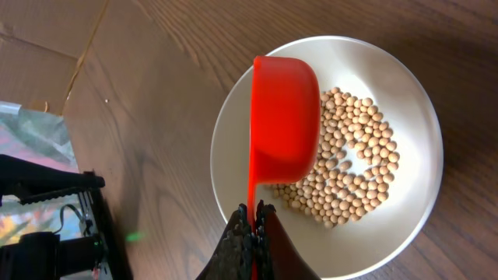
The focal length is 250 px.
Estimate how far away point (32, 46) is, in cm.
69.4
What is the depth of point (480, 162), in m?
0.193
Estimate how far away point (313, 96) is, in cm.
9.8
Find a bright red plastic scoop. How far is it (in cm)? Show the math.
Pixel: (285, 93)
Edges: (250, 143), (317, 145)
Apparent size = sqrt((317 - 250)**2 + (145 - 143)**2) = 67 px
Real size ~ 2.6 cm
Distance from the camera = focal length * real size / apparent size = 250 * 2.6 / 67 = 9.7 cm
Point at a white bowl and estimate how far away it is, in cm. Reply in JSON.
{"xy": [346, 250], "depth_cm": 17.9}
